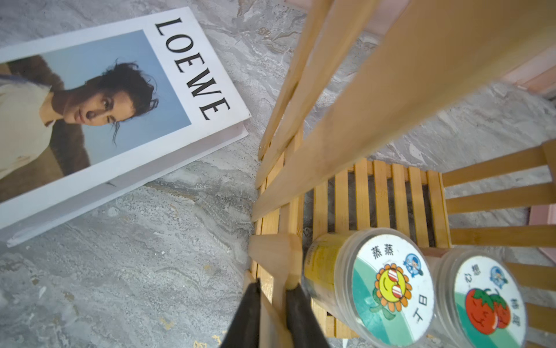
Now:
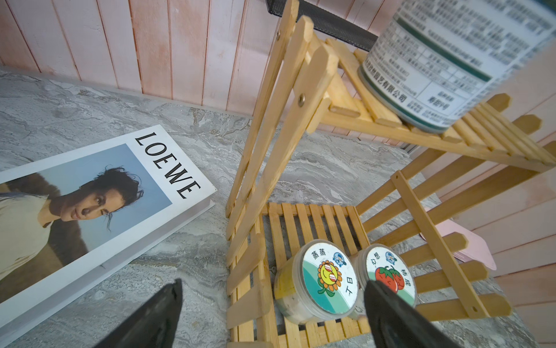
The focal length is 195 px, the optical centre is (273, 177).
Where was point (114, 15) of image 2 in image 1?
out of view
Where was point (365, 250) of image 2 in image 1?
[459, 257]
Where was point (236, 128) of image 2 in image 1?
[294, 29]
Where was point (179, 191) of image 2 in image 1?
[202, 109]
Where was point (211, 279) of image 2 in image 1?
[231, 224]
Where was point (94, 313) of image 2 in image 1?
[107, 229]
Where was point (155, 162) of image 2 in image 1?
[177, 62]
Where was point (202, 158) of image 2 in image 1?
[242, 68]
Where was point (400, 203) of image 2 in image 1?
[546, 195]
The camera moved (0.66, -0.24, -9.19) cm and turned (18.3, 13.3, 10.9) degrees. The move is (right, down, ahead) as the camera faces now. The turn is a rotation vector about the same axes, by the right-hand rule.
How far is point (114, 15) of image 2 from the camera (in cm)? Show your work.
Match in image 1: out of view, so can't triangulate
Estimated depth ≈ 36.5 cm
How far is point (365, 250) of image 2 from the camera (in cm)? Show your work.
Match in image 1: (459, 257)
Lens distortion: small
With the camera's turn undone = (459, 257) rotated by (-18.3, -13.3, -10.9) degrees = (423, 283)
Shift in x = 423 − 365 = 58 px
Pixels from centre = 423 − 273 = 150 px
Depth = (focal length × move right − pixels from centre × move ahead) ÷ shift = (195 × 0.66 − 150 × (-9.19)) ÷ 58 = (128.7 − (-1378.5)) ÷ 58 = 1507.2 ÷ 58 = 26.0 cm
